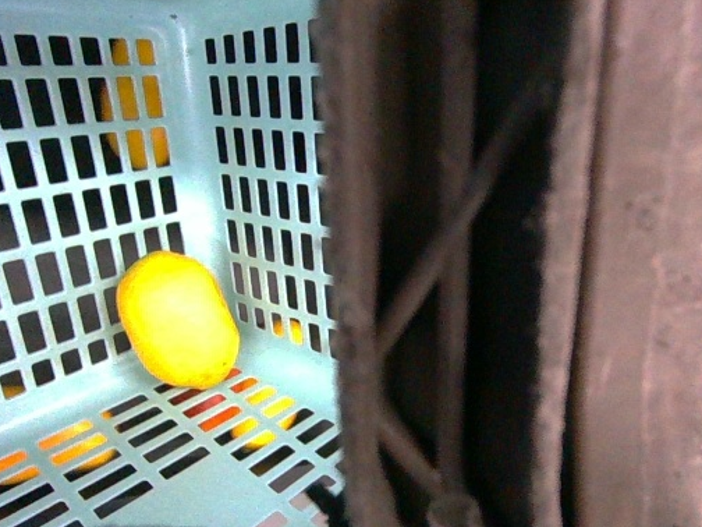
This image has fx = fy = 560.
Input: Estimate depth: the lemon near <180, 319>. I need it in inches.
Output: 11.7
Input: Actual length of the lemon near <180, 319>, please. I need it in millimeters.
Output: 80
